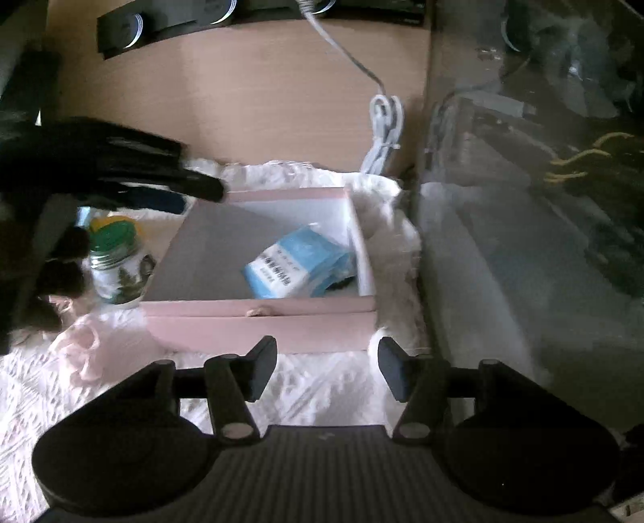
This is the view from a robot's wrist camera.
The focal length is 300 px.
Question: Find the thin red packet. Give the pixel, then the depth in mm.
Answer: I can't see the thin red packet here.

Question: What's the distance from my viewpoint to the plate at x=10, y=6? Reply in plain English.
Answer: This image doesn't seem to have a plate in it.

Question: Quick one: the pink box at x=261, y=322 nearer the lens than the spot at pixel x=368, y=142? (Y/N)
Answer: Y

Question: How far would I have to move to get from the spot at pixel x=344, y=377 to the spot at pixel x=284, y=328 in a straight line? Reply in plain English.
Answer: I'd say 64 mm.

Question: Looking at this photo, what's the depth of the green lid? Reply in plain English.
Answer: Around 261 mm.

